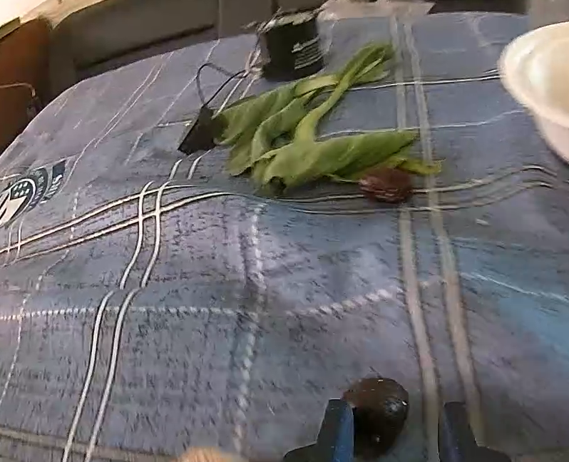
(1) I want to know how far point (371, 68) is from the camera.
Options: 56.1 cm | 11.7 cm | 19.7 cm | 33.3 cm
Solution: 33.3 cm
(2) Figure out the depth difference between point (237, 298) and the closer point (402, 257)
Options: 3.3 cm | 1.6 cm | 6.8 cm
Solution: 3.3 cm
(3) Who is nearer to the camera, point (552, 450) or point (341, 207)?
Options: point (341, 207) | point (552, 450)
Solution: point (552, 450)
(4) What's the camera's distance to point (34, 229)?
Options: 17.5 cm | 30.9 cm
Solution: 30.9 cm
(5) depth of point (269, 403)
Options: 10.4 cm | 15.4 cm | 7.1 cm | 4.8 cm
Solution: 15.4 cm
(6) Give an estimate of the distance between point (237, 298) and point (341, 207).
Options: 3.5 cm | 7.1 cm
Solution: 7.1 cm
